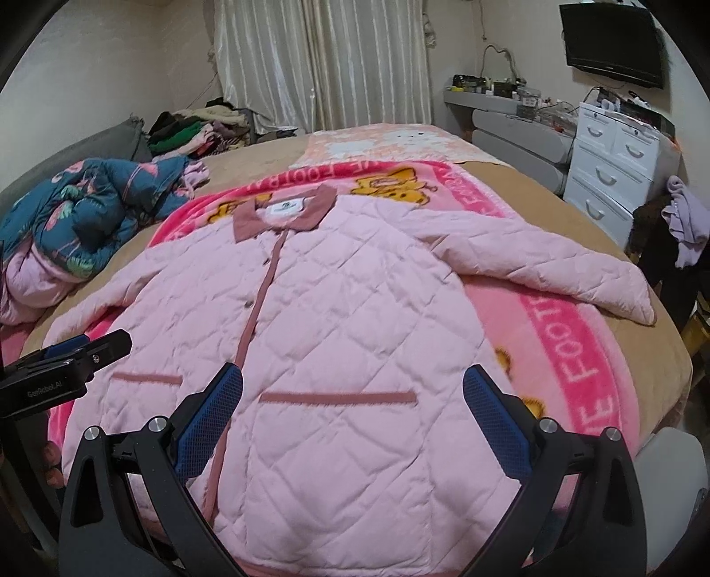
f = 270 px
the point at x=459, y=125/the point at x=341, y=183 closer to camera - The point at x=341, y=183.
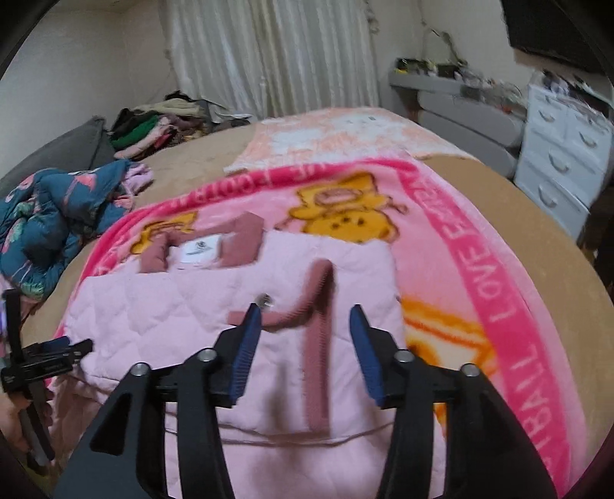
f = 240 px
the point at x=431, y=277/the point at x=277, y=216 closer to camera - The point at x=431, y=277.
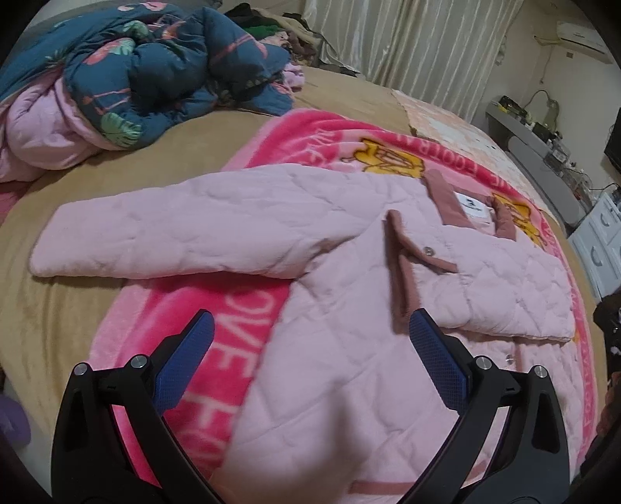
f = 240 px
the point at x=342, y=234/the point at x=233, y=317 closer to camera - The point at x=233, y=317.
